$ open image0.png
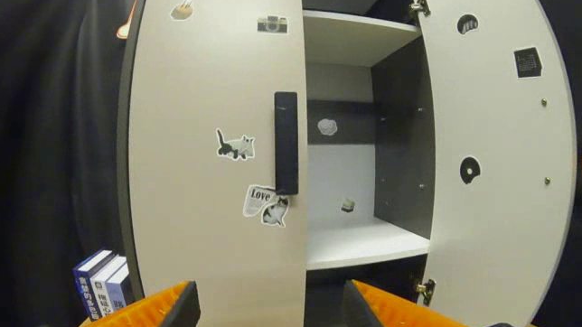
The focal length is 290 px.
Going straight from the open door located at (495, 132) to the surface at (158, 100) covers 44.9 cm.
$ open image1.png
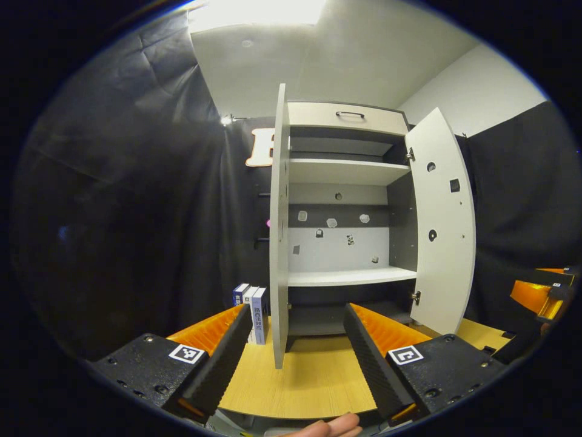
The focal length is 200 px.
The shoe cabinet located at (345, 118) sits 56.0 cm from the camera.
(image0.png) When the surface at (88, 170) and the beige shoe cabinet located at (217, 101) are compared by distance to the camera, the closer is the beige shoe cabinet located at (217, 101).
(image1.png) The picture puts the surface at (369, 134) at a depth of 59.4 cm.
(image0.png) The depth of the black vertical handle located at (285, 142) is 35.0 cm.
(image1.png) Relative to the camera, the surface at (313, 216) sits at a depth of 80.6 cm.
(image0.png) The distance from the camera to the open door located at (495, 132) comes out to 30.9 cm.
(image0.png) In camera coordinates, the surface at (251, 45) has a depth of 36.8 cm.
